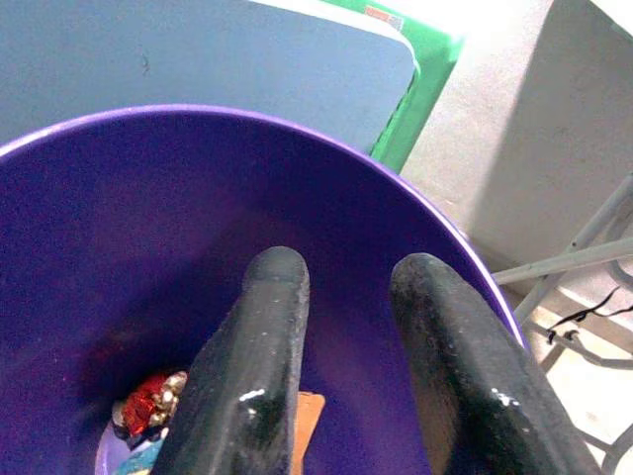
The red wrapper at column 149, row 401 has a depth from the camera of 14.8 inches.
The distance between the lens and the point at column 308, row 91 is 12.5 inches.
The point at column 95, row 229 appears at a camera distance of 9.0 inches.
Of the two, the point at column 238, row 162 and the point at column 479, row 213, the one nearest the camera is the point at column 238, row 162.
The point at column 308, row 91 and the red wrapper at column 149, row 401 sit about 12.4 inches from each other.
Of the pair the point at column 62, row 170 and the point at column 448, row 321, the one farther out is the point at column 62, row 170.
